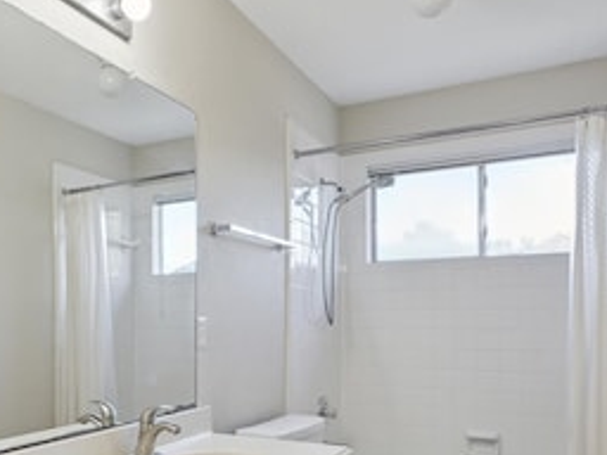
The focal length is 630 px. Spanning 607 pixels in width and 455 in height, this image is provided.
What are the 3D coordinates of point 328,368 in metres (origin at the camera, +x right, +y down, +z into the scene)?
(0.12, 0.77, 3.37)

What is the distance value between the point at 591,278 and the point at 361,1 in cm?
139

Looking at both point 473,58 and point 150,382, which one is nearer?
point 150,382

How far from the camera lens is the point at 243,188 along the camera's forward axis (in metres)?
2.49

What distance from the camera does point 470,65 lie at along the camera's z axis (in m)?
3.28

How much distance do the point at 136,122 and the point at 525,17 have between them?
1728 millimetres

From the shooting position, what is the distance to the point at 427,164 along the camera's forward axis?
3.51 m

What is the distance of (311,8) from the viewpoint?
8.61 ft

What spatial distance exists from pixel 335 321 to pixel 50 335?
7.21 ft

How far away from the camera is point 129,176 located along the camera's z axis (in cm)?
185

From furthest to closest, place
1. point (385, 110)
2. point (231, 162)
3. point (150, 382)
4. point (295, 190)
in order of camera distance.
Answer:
point (385, 110) > point (295, 190) > point (231, 162) > point (150, 382)

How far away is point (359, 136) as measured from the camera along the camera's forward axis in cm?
370

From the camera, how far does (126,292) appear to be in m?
1.80

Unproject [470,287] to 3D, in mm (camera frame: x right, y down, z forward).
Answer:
(811, 332, 3367)

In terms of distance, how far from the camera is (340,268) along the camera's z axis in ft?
11.8

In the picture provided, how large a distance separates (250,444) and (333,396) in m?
1.55

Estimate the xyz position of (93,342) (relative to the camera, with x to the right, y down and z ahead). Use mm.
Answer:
(-576, 314, 1624)

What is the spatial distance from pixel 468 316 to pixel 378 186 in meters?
0.83

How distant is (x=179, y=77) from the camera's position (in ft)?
6.92

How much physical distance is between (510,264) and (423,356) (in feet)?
2.03

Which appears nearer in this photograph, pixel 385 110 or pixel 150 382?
pixel 150 382

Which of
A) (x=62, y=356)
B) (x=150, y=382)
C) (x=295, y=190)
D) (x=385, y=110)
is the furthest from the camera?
(x=385, y=110)

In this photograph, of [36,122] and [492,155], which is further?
[492,155]
